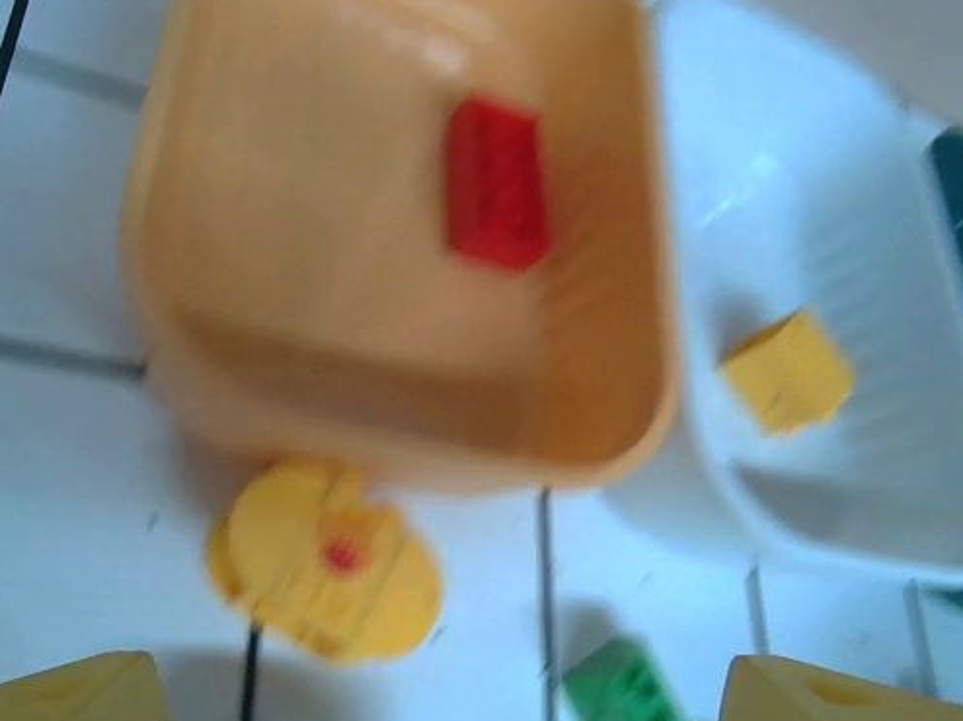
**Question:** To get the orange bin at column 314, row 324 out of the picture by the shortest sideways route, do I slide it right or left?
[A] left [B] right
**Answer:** A

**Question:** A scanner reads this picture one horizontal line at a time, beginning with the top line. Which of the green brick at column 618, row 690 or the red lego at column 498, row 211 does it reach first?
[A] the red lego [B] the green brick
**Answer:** A

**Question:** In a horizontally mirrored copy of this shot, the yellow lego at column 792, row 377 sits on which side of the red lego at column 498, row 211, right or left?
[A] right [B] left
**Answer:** B

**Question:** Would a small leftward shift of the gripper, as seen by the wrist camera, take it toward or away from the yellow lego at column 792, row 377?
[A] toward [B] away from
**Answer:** B

